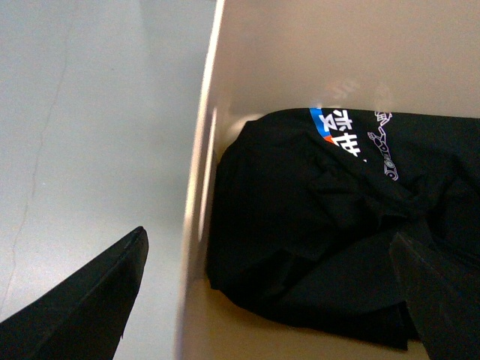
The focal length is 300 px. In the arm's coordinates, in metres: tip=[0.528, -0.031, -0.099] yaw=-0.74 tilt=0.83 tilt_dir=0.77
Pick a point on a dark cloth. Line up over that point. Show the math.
Dark cloth: pixel (317, 193)
Where the gripper would land: (232, 263)
Error right in the image ≈ 0.084 m
Error up in the image ≈ 0.071 m
Image right, in the arm's axes = (cos(yaw), sin(yaw)) = (cos(-0.74), sin(-0.74)) = (0.738, -0.674)
Image up, in the arm's axes = (-sin(yaw), cos(yaw)) = (0.674, 0.738)
Move = error right × image right + error up × image up = 0.084 × (0.738, -0.674) + 0.071 × (0.674, 0.738) = (0.110, -0.004) m
New position = tip + move = (0.528, -0.031) + (0.110, -0.004) = (0.638, -0.035) m
Length of the move = √(0.110² + (-0.004)²) = 0.110 m
Lined up already (within 0.02 m)? 0.110 ≥ 0.02, so no
